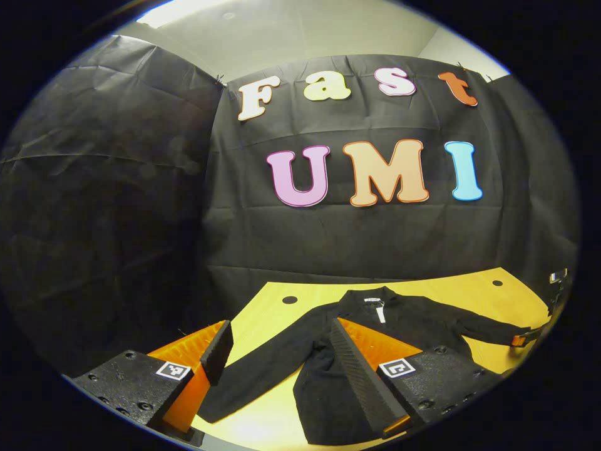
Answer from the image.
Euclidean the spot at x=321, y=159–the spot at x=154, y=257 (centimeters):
79.3
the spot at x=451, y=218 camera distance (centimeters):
64.3
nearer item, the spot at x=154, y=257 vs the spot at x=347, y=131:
spot at x=154, y=257
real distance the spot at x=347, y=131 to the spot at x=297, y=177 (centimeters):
32.7
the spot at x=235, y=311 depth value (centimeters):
98.8
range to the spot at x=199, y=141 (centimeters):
83.0
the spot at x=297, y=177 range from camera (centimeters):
85.2
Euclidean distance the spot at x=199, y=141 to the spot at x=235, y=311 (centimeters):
107.4
